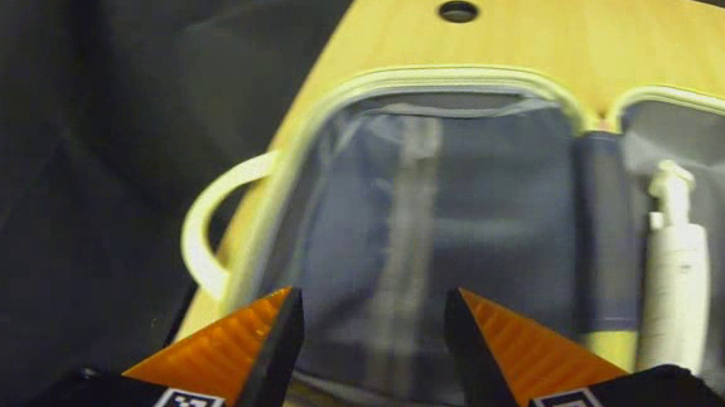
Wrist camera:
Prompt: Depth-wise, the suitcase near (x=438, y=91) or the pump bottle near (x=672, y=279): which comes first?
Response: The pump bottle

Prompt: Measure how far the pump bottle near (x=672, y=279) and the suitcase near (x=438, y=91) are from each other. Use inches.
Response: 10.7 in

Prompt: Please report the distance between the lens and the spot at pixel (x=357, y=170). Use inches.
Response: 14.0 in

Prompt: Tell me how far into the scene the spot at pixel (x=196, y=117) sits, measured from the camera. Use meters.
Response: 0.698 m

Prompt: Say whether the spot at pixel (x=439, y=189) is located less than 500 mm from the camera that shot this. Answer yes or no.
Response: Yes

